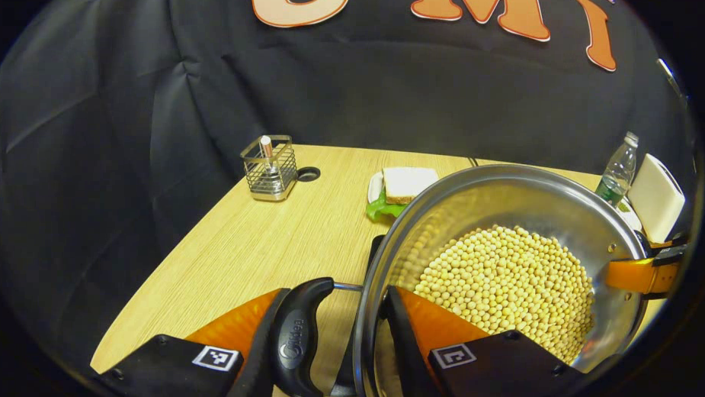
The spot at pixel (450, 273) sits 18.5 centimeters from the camera.
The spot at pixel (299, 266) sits 31.8 centimeters from the camera.
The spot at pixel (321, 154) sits 58.9 centimeters from the camera.
